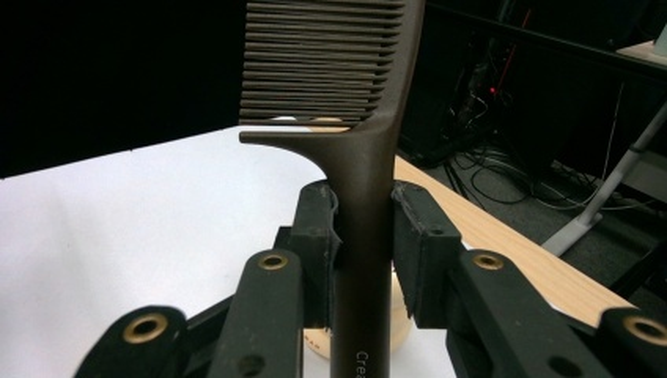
Can you tell me whether the point at (189, 57) or the point at (364, 311) is closer to the camera? Tell me briefly.

It looks like the point at (364, 311) is nearer.

Need the closer of the point at (541, 100) and the point at (623, 19) to the camera. Tell me briefly.

The nearer one is the point at (623, 19).

From where the camera stands, is the point at (316, 107) or the point at (637, 18) closer? Tell me briefly.

The point at (316, 107), by the look of it.

distance from the point at (637, 18) to the point at (316, 107)? A rough figure will do. Tell me briefly.

Looks like 59 in.

